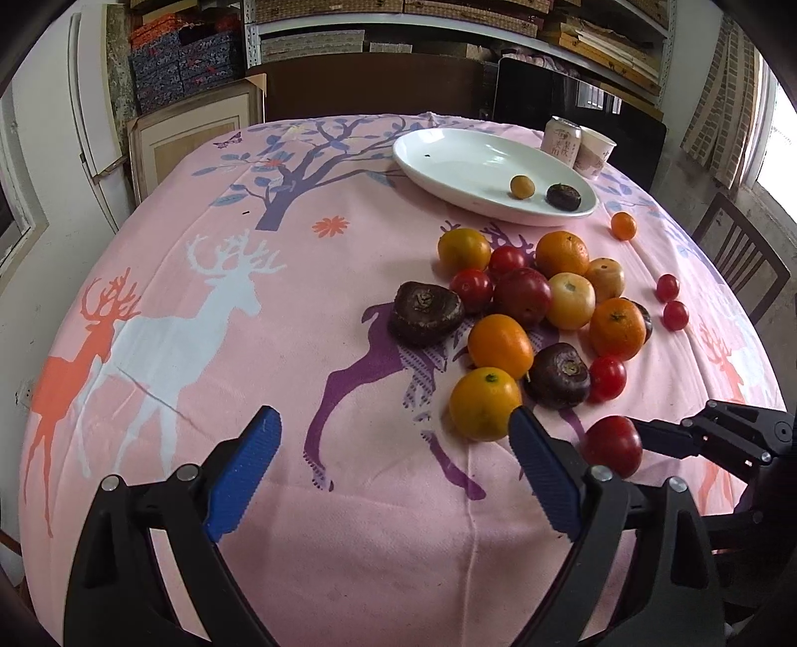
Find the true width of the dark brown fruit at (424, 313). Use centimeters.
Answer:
4.0cm
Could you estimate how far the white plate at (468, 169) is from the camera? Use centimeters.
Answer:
35.7cm
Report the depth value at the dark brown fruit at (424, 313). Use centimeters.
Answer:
17.9cm
